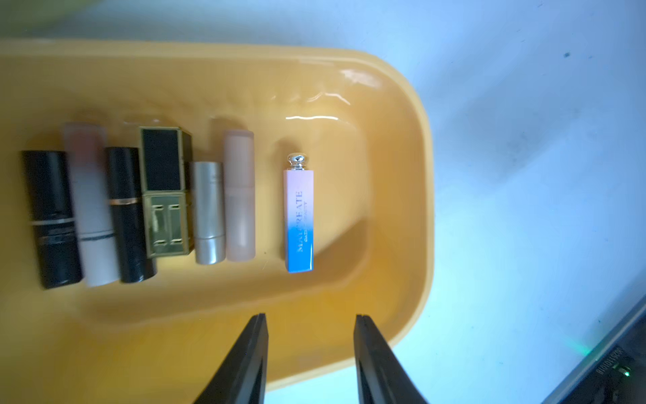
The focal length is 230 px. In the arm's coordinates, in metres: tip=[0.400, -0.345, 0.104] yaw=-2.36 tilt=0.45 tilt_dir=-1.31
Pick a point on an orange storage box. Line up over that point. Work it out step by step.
Orange storage box: pixel (117, 342)
Where the gripper would land: (295, 265)
Offset right in the image ≈ -0.121 m
Offset up in the image ≈ -0.044 m
Image right, in the arm's axes = (cos(yaw), sin(yaw)) = (cos(-2.36), sin(-2.36)) = (-0.710, -0.704)
Image up, in the arm's axes = (-sin(yaw), cos(yaw)) = (0.704, -0.710)
Move = offset right × image right + offset up × image up = -0.121 × (-0.710, -0.704) + (-0.044) × (0.704, -0.710) = (0.055, 0.116) m
Target = tip + move = (0.400, -0.345) + (0.055, 0.116) = (0.455, -0.229) m
Distance to move = √(0.055² + 0.116²) = 0.128 m
Lined up to begin with (within 0.02 m)? 0.128 ≥ 0.02, so no
